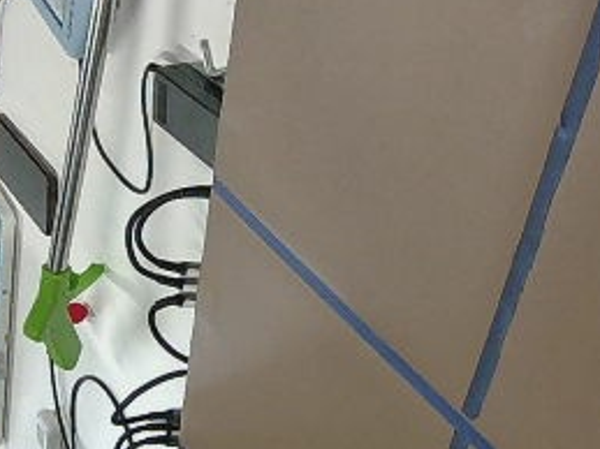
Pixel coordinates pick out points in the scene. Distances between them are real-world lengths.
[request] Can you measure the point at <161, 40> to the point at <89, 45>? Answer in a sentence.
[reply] They're about 5.8 cm apart.
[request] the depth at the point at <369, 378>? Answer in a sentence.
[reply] The camera is 59.6 cm from the point at <369, 378>.
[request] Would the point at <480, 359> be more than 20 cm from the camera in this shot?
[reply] yes
